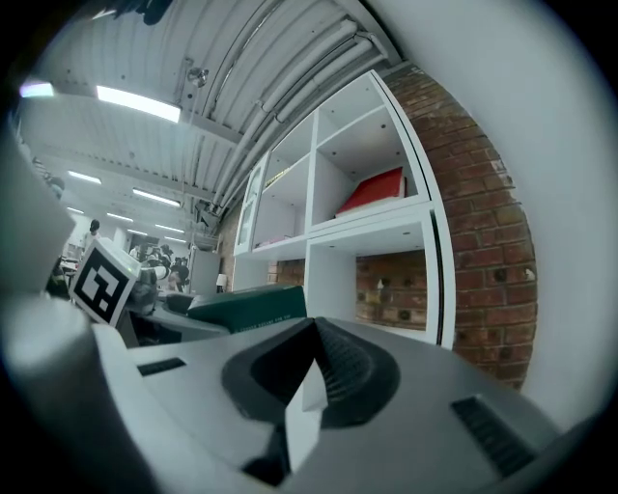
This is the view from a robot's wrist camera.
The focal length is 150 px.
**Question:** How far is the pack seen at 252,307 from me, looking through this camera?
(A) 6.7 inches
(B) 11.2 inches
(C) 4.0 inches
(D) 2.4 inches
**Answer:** (A)

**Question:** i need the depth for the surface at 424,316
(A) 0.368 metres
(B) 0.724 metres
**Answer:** (A)

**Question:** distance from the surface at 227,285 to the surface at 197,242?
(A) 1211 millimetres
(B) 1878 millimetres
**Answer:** (B)

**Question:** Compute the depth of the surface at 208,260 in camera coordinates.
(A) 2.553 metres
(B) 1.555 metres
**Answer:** (A)

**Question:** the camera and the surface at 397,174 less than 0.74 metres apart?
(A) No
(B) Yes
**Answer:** (B)

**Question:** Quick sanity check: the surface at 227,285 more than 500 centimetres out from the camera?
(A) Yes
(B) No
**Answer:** (B)

